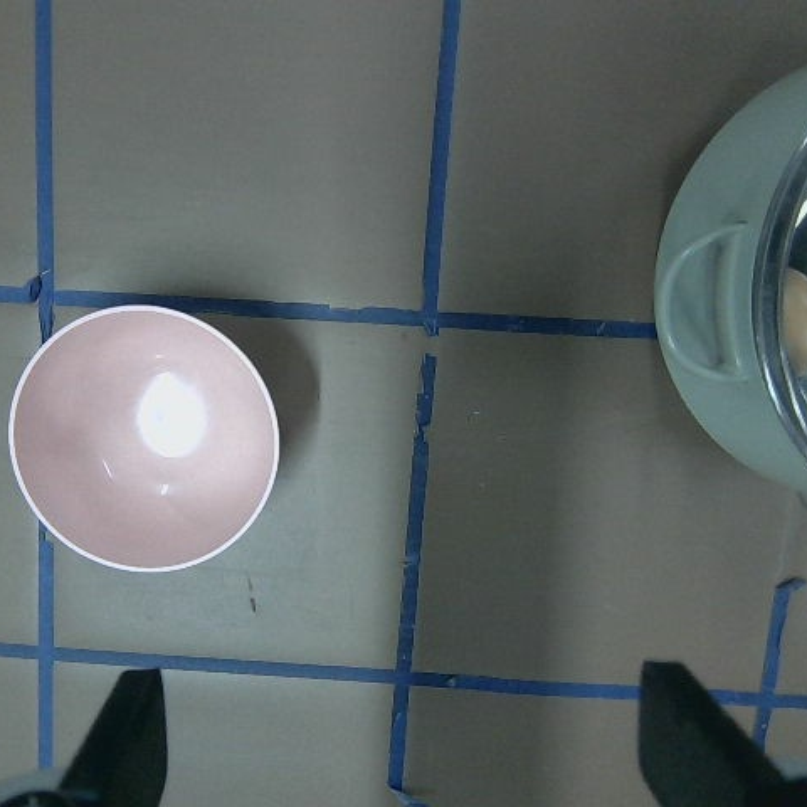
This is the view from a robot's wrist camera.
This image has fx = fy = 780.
How far does the hand need to go straight ahead to be even with the pot @ column 762, row 261? Reply in plain English.
Answer: 19.5 cm along the approach axis.
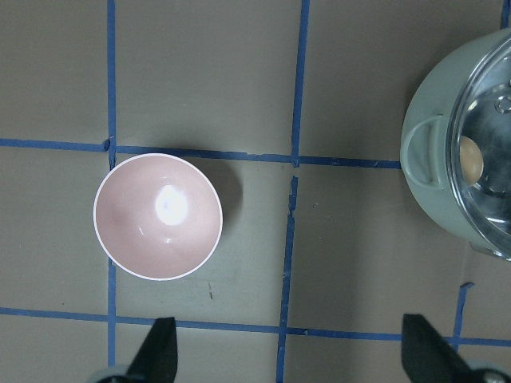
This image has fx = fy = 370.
How far does the hand need to go straight ahead to be even with the lid @ column 480, row 127? Reply in plain English.
Answer: 29.0 cm along the approach axis.
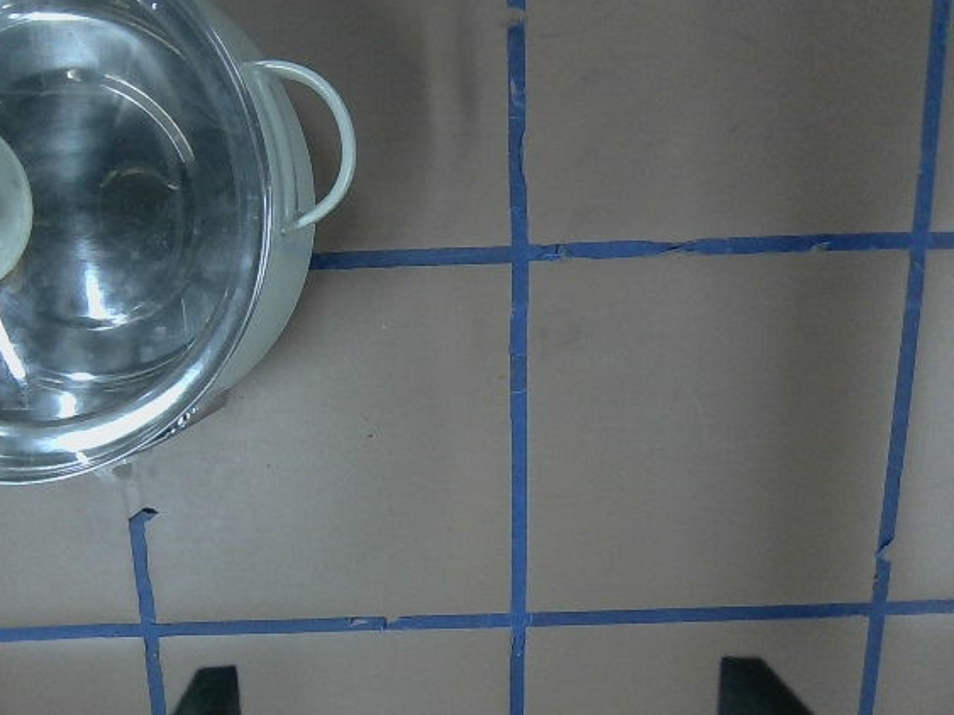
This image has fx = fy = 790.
How far does the hand need to go straight ahead to be even with the lid @ column 70, row 183? Reply in plain English.
Answer: 28.2 cm along the approach axis.
